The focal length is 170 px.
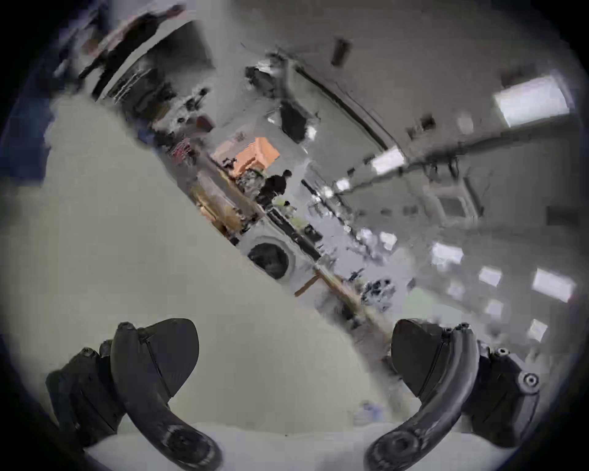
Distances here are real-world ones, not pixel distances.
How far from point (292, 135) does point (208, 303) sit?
6.525 meters

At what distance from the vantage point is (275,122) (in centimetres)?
599.3

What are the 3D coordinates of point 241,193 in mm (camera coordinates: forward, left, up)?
(1499, 474, 375)

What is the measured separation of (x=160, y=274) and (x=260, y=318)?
0.334 meters

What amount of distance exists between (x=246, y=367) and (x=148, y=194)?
686 mm

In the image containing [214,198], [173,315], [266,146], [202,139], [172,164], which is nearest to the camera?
[173,315]

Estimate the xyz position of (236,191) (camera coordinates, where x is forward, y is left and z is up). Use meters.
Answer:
(1.440, 0.510, 0.388)

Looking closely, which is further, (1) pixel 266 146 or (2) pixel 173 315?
(1) pixel 266 146

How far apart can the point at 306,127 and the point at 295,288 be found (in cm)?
541.5

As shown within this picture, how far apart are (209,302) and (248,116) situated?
6.574 meters

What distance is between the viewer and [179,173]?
3.128 m

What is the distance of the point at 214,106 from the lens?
4.148 meters

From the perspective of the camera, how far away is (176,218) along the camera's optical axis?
600 mm

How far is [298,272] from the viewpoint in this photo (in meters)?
1.452

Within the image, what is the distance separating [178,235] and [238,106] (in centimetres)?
662.2

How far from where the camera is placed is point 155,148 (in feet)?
8.063

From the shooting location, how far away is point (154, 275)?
12.33 inches

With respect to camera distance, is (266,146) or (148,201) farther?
(266,146)

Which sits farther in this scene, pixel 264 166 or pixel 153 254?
pixel 264 166

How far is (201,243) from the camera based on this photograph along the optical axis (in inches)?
24.96

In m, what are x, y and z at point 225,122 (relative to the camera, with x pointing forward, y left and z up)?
(5.118, 2.494, 4.095)

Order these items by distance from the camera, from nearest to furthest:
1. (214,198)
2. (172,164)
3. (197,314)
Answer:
(197,314) < (214,198) < (172,164)

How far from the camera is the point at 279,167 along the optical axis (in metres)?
6.140
